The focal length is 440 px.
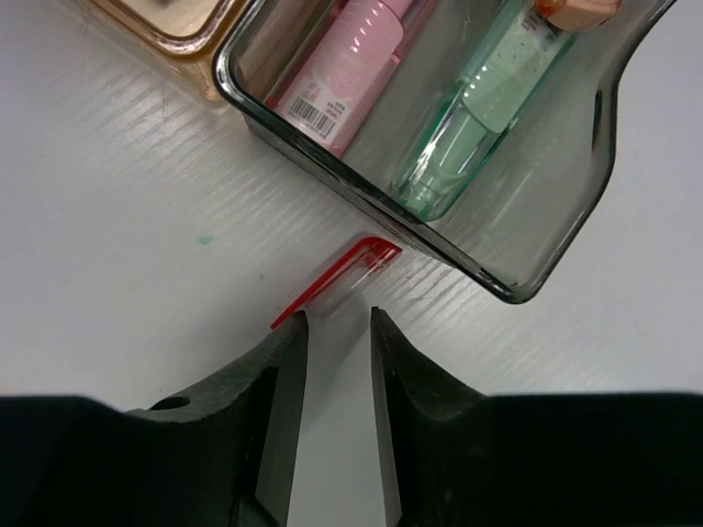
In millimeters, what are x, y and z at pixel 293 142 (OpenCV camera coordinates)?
(-11, -23, 80)

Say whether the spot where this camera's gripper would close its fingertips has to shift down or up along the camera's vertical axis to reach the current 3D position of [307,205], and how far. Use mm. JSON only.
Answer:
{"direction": "up", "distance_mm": 40}

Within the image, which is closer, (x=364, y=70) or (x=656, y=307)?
(x=364, y=70)

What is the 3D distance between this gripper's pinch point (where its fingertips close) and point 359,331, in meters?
0.014

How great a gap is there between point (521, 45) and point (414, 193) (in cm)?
5.5

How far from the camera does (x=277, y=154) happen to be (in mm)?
144

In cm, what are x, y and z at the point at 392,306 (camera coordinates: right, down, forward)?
(1.4, 1.5, 16.1)

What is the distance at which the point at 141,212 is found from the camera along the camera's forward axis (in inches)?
5.45

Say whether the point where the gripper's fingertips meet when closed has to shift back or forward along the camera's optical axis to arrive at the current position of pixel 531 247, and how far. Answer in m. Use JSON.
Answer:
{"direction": "back", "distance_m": 0.052}

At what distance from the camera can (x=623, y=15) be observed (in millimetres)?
126

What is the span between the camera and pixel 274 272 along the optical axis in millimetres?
150

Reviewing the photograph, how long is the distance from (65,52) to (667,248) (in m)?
0.232

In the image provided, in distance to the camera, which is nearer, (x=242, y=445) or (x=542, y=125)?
(x=242, y=445)

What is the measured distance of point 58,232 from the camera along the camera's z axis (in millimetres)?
134

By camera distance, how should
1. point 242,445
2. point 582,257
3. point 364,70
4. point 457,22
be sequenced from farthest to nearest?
point 582,257 → point 457,22 → point 364,70 → point 242,445

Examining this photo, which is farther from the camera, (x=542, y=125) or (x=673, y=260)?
(x=673, y=260)

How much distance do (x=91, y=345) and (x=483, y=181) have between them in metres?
0.147

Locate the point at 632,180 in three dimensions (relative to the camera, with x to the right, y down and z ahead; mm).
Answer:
(112, -35, 173)

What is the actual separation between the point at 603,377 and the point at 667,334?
3.5cm

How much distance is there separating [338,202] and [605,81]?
0.085 m

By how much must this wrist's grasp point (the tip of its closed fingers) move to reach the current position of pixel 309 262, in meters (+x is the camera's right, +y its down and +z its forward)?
(-0.010, -0.020, 0.003)

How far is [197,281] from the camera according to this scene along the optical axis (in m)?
0.145

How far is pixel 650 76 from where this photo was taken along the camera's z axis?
168 mm

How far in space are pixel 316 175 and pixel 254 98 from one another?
0.194 ft

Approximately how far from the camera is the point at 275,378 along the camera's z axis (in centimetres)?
9.2

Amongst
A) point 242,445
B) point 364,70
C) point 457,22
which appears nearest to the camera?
point 242,445

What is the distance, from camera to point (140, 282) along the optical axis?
141mm
